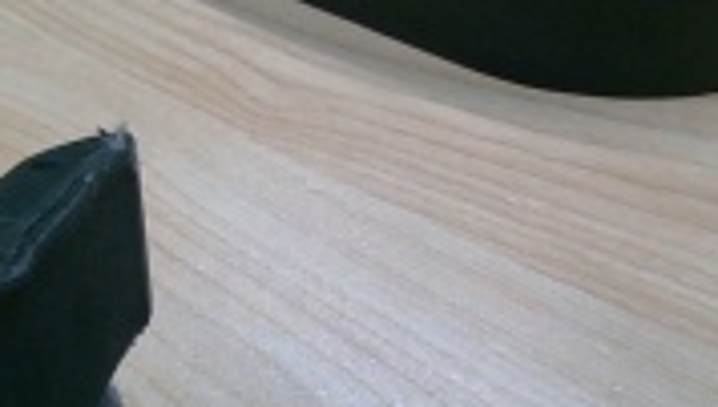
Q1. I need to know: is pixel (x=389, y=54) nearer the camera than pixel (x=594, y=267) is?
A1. No

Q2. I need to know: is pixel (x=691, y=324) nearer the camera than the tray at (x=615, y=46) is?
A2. Yes

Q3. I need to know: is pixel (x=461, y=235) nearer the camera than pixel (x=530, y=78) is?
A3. Yes

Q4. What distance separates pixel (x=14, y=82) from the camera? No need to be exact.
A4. Pixel (x=14, y=82) sits about 210 mm away.

